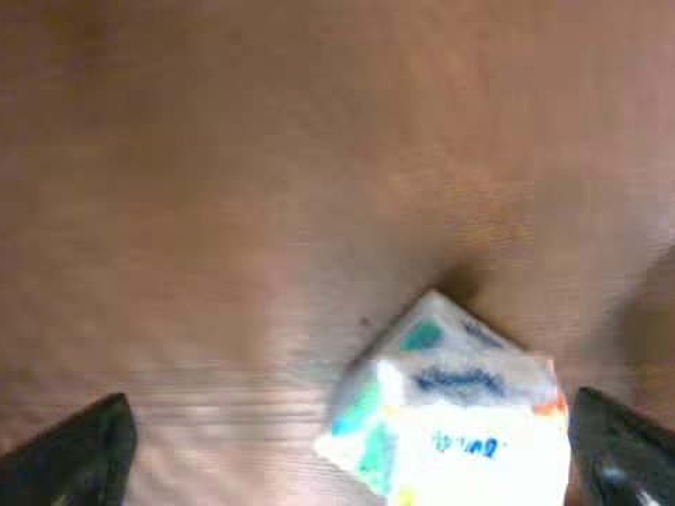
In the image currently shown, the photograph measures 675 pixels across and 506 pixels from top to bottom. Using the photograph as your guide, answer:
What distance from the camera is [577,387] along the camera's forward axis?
15.6cm

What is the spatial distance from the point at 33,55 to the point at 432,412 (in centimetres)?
20.1

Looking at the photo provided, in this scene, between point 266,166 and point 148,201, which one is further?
point 148,201

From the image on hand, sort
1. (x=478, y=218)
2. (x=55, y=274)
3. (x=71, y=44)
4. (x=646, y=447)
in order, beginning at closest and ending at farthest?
(x=646, y=447) → (x=478, y=218) → (x=71, y=44) → (x=55, y=274)

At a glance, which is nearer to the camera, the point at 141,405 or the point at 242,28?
the point at 242,28

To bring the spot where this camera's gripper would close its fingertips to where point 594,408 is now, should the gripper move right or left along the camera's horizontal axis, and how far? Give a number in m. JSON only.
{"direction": "right", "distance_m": 0.045}

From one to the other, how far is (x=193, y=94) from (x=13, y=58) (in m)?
0.085

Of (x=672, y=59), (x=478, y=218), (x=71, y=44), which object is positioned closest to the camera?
(x=672, y=59)

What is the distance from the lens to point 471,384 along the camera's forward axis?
121 millimetres

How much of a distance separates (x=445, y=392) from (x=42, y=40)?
0.197 metres

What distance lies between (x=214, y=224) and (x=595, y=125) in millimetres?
138

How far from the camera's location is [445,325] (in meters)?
0.144

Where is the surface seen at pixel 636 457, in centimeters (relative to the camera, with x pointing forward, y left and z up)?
(6.9, -4.7, -3.2)

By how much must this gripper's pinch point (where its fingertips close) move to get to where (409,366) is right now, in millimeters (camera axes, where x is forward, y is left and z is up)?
(36, -18, 1)

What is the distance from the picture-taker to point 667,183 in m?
0.126

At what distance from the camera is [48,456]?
7.1cm

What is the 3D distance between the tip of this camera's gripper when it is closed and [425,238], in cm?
7.8

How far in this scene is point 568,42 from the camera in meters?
0.123

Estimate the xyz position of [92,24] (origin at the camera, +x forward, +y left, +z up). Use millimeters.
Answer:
(172, 91, 85)

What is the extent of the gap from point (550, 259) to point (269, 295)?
0.106m

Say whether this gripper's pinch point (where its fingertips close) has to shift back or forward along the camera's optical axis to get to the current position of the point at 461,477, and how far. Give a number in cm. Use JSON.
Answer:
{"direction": "forward", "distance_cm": 2.1}

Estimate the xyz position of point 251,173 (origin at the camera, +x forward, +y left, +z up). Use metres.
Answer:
(0.171, 0.032, 0.029)

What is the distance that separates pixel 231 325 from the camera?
0.199 metres

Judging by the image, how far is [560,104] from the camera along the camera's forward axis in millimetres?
129

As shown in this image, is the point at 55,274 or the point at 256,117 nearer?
the point at 256,117

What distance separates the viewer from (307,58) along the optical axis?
14.9 centimetres

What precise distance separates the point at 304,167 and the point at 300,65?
0.034 meters
